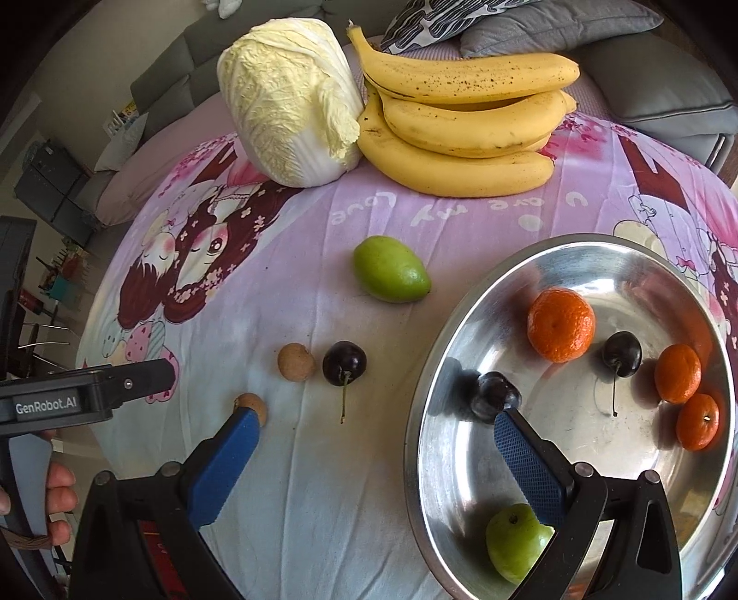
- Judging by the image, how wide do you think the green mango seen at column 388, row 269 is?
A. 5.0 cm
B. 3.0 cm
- A
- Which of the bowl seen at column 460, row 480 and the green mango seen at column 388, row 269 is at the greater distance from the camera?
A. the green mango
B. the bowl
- A
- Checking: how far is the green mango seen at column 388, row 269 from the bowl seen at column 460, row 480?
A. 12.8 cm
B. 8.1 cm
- A
